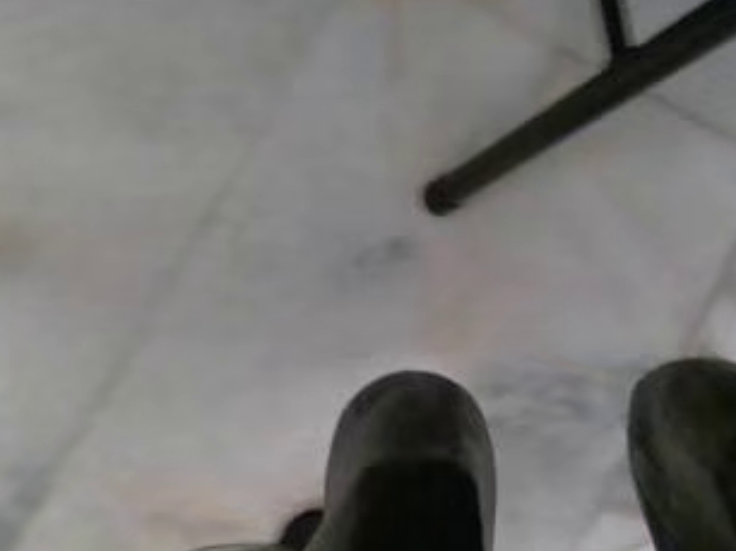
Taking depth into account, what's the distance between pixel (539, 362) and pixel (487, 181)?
Just about 12.7cm.
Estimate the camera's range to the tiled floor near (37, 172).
I'd say 68.2cm.
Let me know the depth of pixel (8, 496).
I'd say 64.5cm.
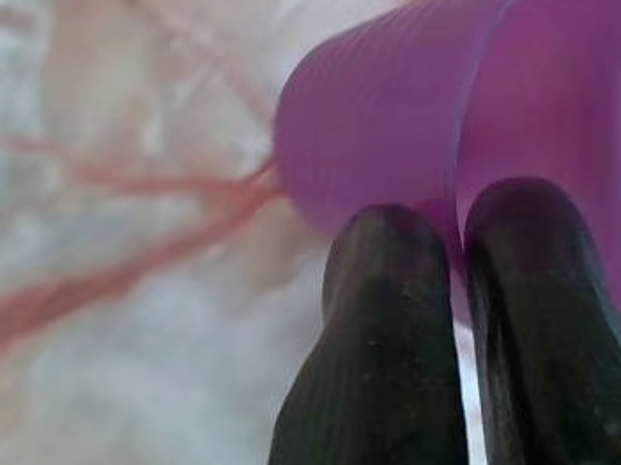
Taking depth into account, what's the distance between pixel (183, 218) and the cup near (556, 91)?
Just about 10.2cm.
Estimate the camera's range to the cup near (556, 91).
I'd say 14.8cm.
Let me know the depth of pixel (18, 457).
I'd say 19.7cm.
